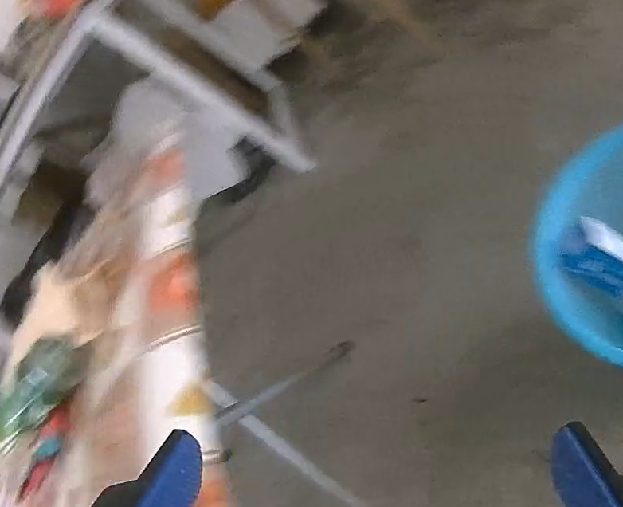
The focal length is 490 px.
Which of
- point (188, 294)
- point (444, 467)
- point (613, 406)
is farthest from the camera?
point (444, 467)

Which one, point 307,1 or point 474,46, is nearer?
point 474,46

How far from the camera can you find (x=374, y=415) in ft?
2.489

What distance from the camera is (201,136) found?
167.0 cm

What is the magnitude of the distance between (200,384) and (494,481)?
45.8 cm

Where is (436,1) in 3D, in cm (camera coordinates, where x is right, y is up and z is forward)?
(33.5, 73.3, 124.8)

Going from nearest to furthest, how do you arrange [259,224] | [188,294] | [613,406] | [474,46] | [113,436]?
1. [113,436]
2. [188,294]
3. [613,406]
4. [474,46]
5. [259,224]

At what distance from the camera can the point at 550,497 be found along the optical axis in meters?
0.486

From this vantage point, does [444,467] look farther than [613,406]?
Yes

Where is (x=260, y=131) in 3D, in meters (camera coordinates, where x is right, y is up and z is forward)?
(-0.133, 0.306, 1.208)

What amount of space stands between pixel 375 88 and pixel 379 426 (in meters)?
0.877

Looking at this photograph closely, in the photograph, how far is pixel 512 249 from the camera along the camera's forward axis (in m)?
0.708

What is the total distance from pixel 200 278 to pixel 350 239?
2.089 feet

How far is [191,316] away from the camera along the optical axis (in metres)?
0.331

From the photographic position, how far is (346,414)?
31.61 inches

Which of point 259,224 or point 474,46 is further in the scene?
point 259,224

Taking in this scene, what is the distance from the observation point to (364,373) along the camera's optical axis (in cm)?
81.6

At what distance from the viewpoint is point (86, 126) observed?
1994 millimetres

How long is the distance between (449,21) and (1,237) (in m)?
2.023

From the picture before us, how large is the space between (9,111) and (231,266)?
76.8 cm

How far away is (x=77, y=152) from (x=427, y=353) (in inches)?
87.86

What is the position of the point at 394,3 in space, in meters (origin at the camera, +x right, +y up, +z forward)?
(0.172, 0.575, 1.008)

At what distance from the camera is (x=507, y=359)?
24.77 inches
